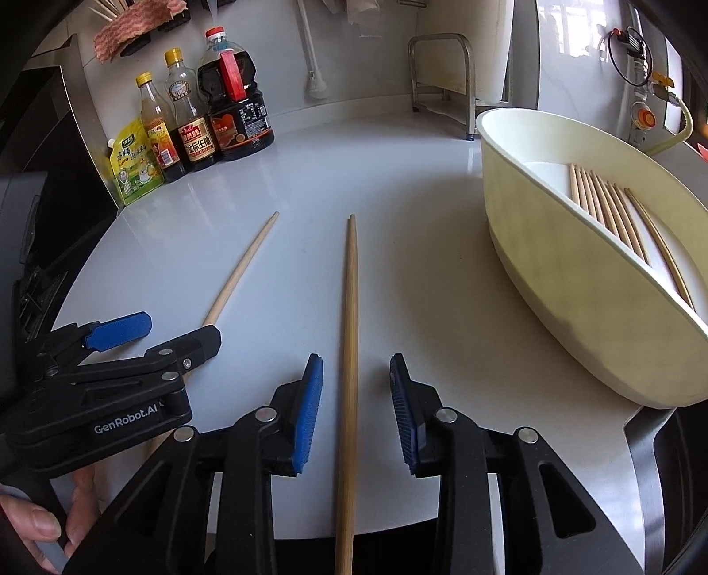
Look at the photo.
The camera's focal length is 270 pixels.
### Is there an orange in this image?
no

